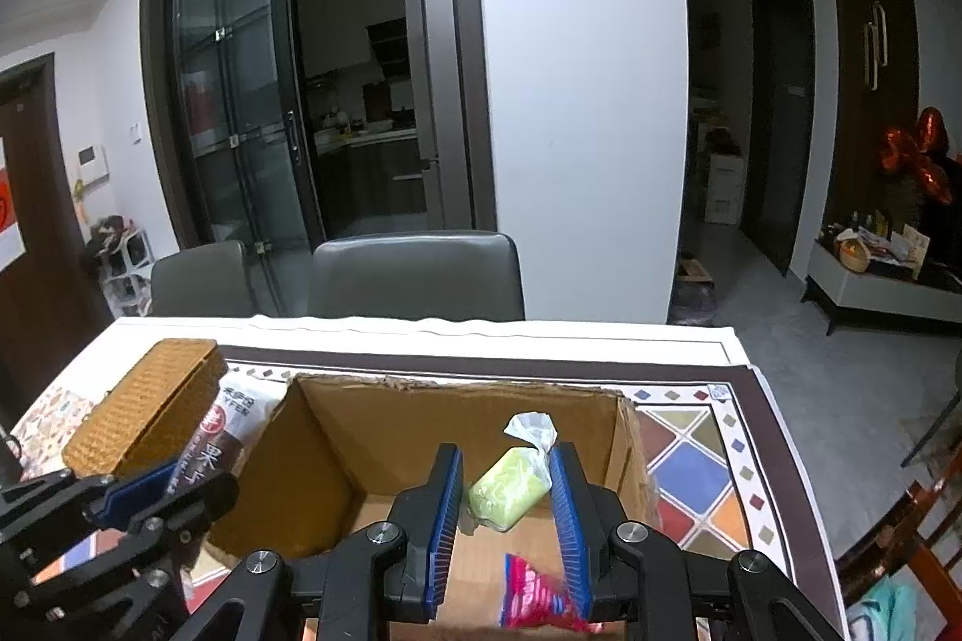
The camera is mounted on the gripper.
Camera-wise, the pale green sweet or the cardboard box at 341,445, which is closer?
=> the pale green sweet
need width of the pale green sweet
=> ~2.3 centimeters
